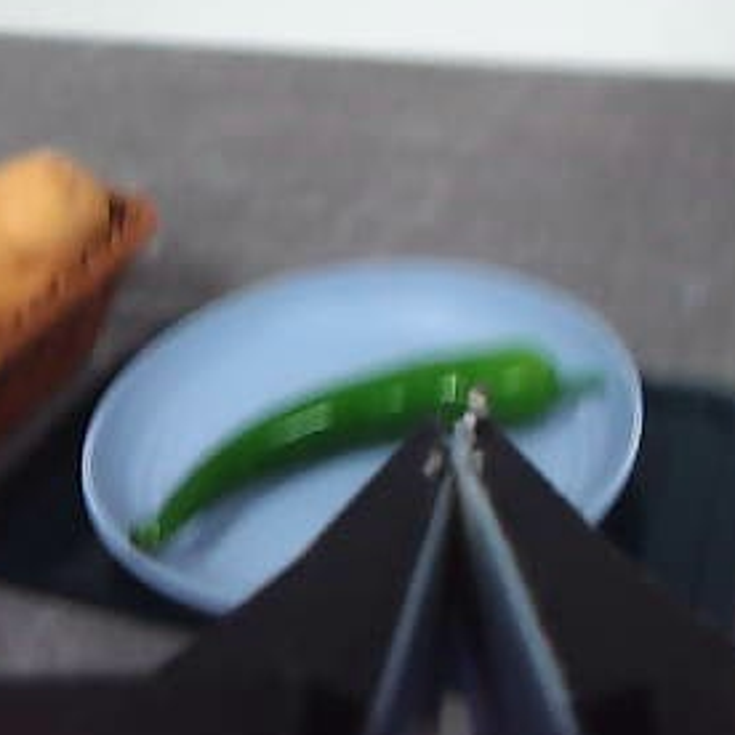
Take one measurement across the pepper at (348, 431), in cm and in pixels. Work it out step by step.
Real size ≈ 14.1 cm
Opposite edges: (174, 491), (552, 362)
Size in the image = √((552 − 174)² + (491 − 362)²) = 399 px
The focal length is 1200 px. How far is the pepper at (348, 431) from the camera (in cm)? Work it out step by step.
Depth = focal length × real size / size in the image = 1200 × 14.1 / 399 = 42.4 cm
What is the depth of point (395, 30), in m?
0.823
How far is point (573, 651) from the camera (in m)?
0.083
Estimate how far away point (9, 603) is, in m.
0.401
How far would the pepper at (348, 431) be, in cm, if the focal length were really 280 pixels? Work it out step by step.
Depth = focal length × real size / size in the image = 280 × 14.1 / 399 = 9.9 cm
